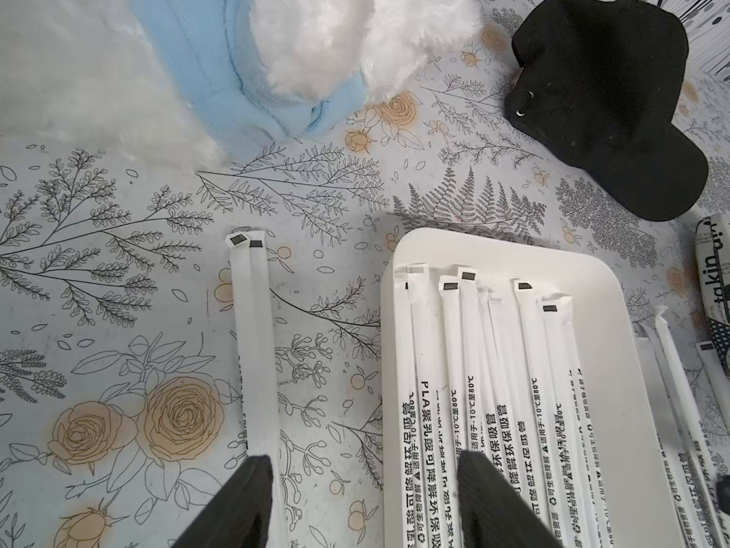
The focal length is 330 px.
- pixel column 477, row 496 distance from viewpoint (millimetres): 75
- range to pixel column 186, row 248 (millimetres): 193
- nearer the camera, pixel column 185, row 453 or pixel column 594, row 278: pixel column 185, row 453
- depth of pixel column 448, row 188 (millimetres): 277
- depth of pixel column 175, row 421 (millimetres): 166
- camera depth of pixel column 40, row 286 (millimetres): 164
